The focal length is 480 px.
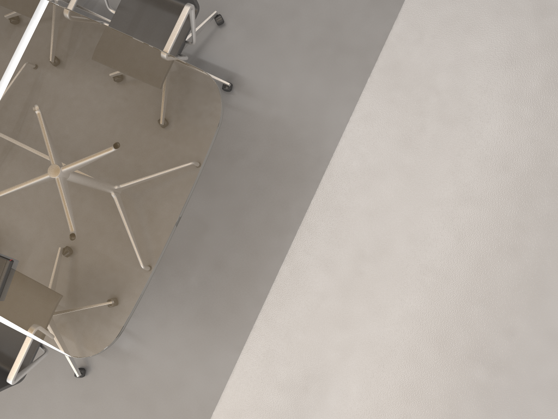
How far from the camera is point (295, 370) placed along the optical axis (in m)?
2.56

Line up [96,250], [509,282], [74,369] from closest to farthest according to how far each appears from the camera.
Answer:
[96,250] → [509,282] → [74,369]

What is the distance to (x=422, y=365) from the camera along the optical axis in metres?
2.47

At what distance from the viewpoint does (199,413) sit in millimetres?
2605

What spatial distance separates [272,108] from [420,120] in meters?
0.82

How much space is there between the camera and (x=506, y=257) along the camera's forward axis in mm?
2465

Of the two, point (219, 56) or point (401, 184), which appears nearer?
point (401, 184)

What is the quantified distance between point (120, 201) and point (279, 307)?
1.05 metres

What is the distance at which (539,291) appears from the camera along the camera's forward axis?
242cm

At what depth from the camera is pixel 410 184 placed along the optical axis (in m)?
2.58

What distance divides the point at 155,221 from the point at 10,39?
3.64ft

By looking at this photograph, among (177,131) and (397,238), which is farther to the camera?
(397,238)

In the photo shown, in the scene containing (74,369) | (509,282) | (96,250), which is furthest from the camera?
(74,369)

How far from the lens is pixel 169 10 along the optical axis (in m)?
2.43

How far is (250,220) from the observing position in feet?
8.79

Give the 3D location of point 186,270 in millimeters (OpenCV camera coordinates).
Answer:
(-517, 343, 2703)

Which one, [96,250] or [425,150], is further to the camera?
[425,150]

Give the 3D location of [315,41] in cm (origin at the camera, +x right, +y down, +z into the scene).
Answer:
(21, -95, 274)

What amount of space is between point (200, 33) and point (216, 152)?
0.72 m

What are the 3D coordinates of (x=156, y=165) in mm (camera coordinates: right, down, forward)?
(-516, -187, 2031)

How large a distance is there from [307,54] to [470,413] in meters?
2.08

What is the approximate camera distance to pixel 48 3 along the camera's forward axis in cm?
220

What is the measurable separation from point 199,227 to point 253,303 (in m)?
0.52
